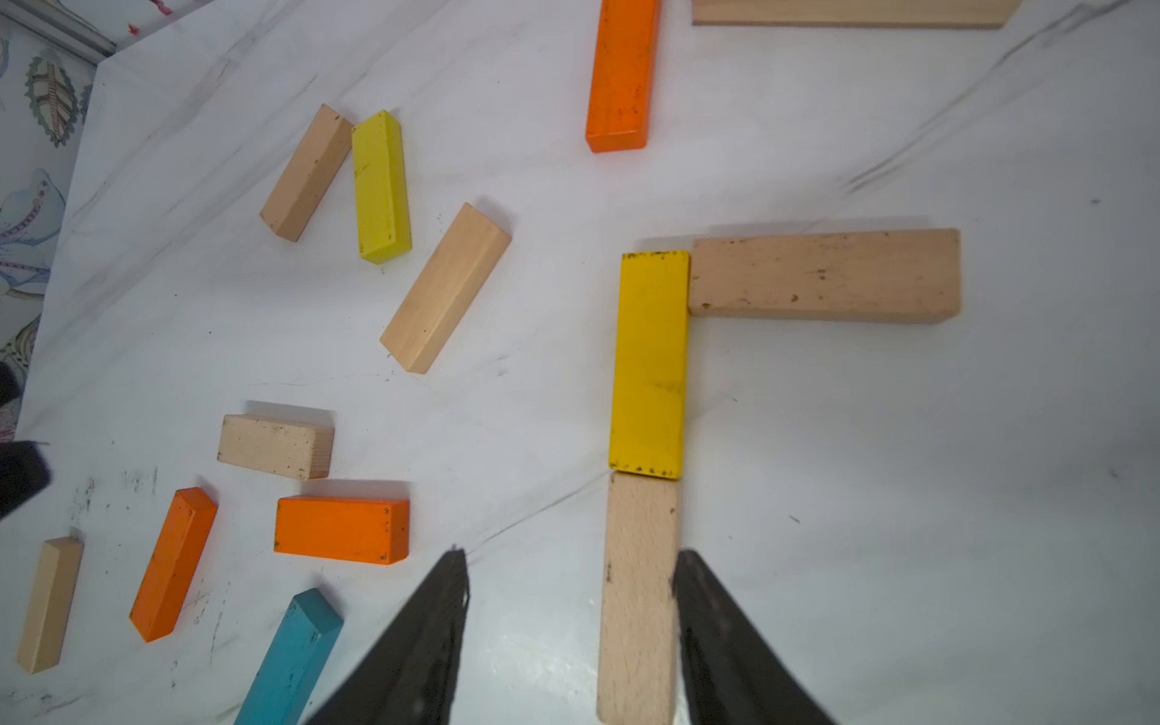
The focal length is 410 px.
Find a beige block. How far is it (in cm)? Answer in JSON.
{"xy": [263, 444], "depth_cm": 25.3}
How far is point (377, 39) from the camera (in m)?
0.293
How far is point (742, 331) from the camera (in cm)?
17.2
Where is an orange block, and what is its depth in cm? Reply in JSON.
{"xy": [187, 524], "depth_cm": 26.9}
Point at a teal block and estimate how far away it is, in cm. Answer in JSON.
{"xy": [295, 655], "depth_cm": 21.8}
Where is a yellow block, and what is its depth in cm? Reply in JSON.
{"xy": [646, 446], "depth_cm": 16.6}
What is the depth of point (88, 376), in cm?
37.6
